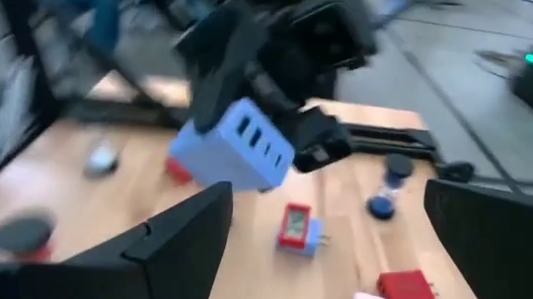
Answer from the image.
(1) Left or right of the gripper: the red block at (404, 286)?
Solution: right
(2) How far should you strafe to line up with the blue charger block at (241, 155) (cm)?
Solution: left by 4.1
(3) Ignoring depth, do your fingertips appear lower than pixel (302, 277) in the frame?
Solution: no
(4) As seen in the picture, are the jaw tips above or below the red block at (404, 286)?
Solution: above
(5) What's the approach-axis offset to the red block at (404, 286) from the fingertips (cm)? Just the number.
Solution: 20.3
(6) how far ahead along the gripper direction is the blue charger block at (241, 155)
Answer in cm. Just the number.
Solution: 5.0
